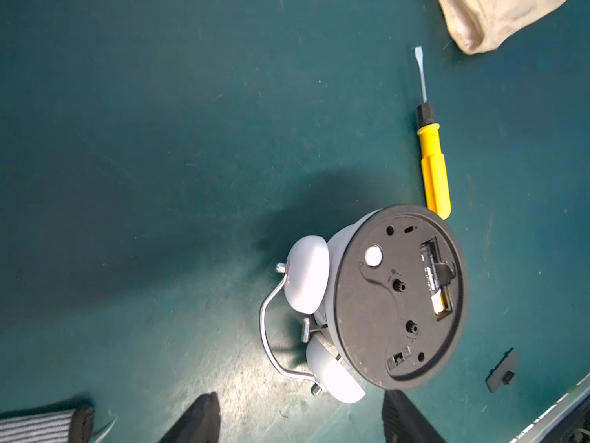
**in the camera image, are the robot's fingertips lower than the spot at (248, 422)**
no

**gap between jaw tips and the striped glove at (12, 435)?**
16.4 cm

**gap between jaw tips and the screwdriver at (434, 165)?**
21.6 cm

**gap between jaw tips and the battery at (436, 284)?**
13.0 cm

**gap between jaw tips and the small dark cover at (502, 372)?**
31.1 cm

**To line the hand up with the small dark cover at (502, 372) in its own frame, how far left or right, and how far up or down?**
right by 22.3 cm, down by 16.5 cm

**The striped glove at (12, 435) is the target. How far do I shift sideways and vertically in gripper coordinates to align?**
left by 15.3 cm, down by 5.7 cm

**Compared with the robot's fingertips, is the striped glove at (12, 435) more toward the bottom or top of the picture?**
bottom

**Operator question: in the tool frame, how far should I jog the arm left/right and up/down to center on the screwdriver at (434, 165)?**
right by 11.8 cm, up by 3.9 cm

